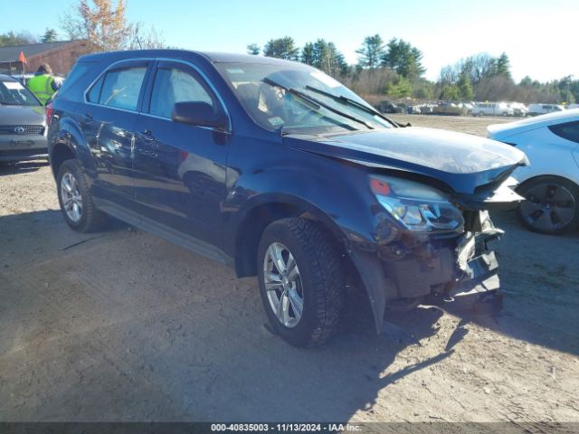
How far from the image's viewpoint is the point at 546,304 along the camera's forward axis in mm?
3879

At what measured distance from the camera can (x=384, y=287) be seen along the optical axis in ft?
9.06

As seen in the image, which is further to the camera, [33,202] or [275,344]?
[33,202]

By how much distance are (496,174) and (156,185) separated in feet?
8.96

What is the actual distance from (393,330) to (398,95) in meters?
71.3

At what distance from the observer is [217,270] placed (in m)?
4.56

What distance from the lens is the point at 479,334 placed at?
3455 millimetres

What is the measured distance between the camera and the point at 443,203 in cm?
283

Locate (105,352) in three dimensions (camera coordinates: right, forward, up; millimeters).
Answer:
(-1245, 3162, -915)

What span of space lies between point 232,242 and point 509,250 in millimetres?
3287

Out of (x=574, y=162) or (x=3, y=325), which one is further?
(x=574, y=162)

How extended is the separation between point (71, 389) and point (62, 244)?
286 cm

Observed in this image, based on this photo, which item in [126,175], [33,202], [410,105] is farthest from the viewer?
[410,105]

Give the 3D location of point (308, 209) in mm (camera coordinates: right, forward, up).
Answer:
(118, 2969, 49)

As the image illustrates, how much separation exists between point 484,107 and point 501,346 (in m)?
57.5

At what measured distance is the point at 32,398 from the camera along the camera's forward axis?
271 cm

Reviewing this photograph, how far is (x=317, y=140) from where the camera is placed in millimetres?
3145

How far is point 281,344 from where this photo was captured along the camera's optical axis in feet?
10.8

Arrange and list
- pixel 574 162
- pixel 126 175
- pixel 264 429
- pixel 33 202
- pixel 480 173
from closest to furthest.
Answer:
pixel 264 429 < pixel 480 173 < pixel 126 175 < pixel 574 162 < pixel 33 202

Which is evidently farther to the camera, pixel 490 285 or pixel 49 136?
pixel 49 136

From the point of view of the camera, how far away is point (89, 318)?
11.8 ft

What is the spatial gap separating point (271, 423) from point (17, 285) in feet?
9.62

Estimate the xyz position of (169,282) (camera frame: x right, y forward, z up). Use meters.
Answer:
(-1.09, 4.27, -0.60)
